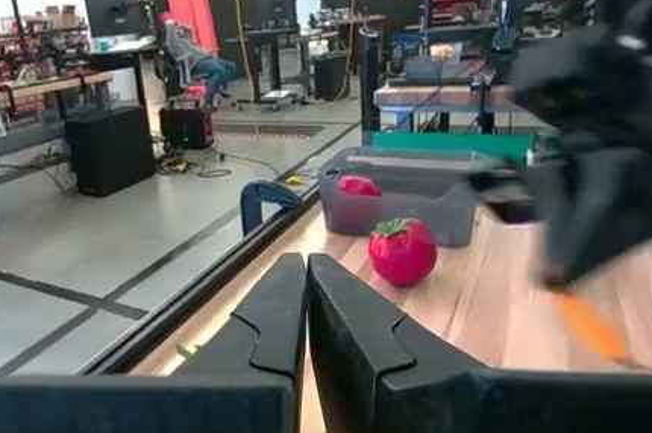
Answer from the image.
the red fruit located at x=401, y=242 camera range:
47.8 cm
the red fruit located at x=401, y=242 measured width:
6.3 cm
